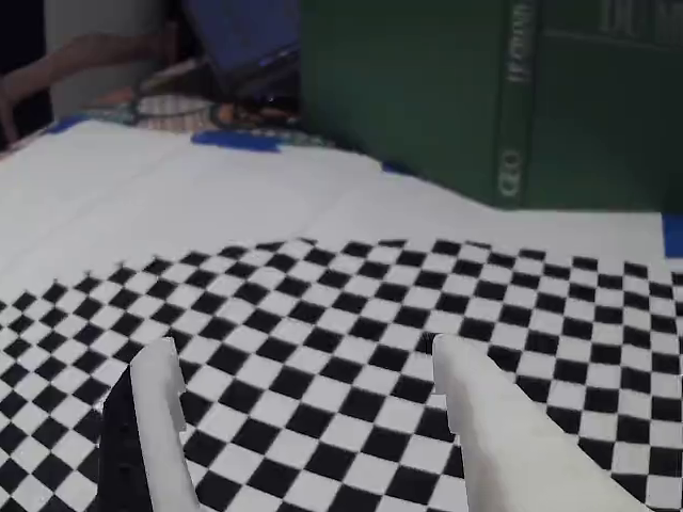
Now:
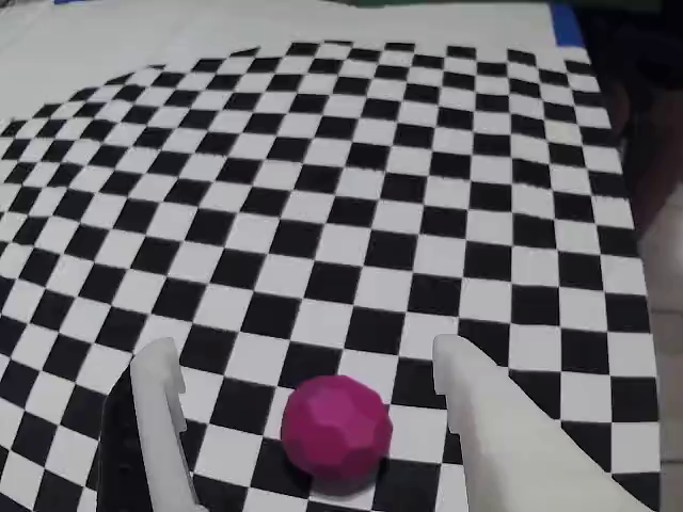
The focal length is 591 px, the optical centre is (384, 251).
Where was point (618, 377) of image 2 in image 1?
out of view
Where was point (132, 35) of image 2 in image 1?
[278, 202]
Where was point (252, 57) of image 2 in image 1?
[398, 249]
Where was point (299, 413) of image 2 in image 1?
out of view
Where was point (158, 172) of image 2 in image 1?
[313, 346]
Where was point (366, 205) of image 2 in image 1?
hidden
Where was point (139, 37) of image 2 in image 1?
[285, 205]
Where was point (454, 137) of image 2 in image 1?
[576, 345]
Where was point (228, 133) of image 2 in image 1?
[379, 321]
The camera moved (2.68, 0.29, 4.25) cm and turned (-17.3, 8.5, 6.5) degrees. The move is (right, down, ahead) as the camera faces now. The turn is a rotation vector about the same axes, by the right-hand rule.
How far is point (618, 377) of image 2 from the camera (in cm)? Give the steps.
Same point in image 1: out of view, so can't triangulate
Estimated depth ~ 20.1 cm
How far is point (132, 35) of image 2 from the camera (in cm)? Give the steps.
Same point in image 1: (278, 202)
Lens distortion: too large to triangulate
Estimated depth ~ 38.1 cm
